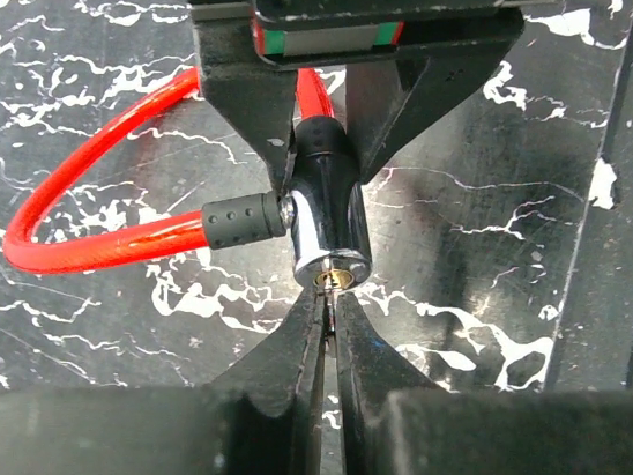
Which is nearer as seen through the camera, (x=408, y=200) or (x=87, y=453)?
(x=87, y=453)

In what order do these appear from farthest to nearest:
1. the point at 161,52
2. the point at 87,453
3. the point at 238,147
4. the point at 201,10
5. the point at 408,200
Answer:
the point at 161,52
the point at 238,147
the point at 408,200
the point at 201,10
the point at 87,453

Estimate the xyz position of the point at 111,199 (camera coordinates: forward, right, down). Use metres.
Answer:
(0.339, -0.136, -0.025)

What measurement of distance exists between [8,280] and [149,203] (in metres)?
0.135

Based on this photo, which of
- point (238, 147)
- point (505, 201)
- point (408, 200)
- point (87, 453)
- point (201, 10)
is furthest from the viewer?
point (238, 147)

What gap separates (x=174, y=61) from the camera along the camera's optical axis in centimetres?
34.6

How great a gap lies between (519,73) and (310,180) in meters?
0.137

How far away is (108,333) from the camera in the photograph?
1.011 feet

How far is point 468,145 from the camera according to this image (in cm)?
23.4

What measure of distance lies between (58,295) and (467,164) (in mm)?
274

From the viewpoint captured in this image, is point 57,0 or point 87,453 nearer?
point 87,453

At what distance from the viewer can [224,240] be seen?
15.8cm

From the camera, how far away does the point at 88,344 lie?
1.028 ft

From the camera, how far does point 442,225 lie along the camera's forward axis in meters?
0.229

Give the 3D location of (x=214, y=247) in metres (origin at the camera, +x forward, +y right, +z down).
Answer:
(0.160, -0.032, 0.003)

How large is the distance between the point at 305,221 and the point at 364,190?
107 millimetres

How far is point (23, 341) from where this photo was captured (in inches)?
13.46

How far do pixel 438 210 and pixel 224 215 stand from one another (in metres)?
0.114

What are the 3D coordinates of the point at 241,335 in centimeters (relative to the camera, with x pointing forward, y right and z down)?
(26.4, -3.9, 5.1)

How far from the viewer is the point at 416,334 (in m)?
0.222

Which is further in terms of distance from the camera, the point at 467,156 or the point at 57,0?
the point at 57,0

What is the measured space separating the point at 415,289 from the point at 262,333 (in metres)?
0.083

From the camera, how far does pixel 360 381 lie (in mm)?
79
